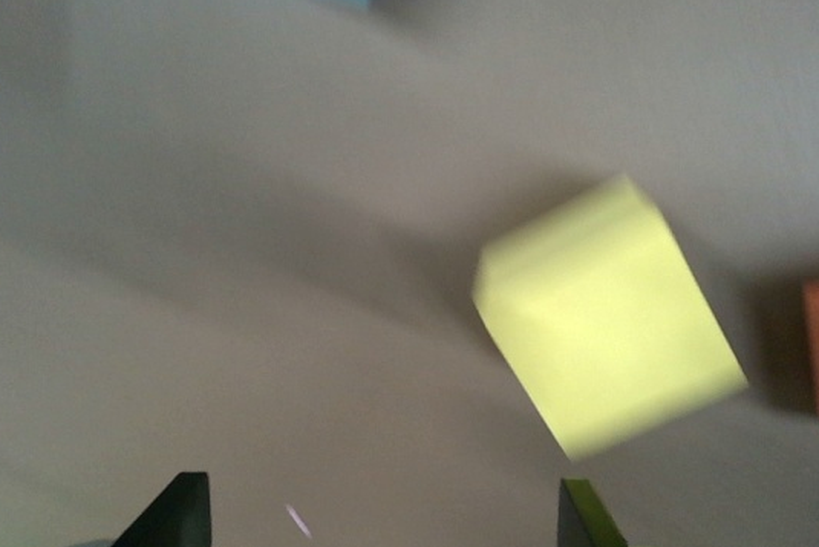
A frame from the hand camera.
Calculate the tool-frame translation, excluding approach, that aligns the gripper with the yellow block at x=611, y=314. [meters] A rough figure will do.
The gripper should go 0.07m to the right and 0.05m up.
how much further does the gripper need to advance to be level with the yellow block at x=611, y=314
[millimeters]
Still 24mm.
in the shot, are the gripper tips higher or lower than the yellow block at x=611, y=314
In the shot, the gripper tips appear lower than the yellow block at x=611, y=314.
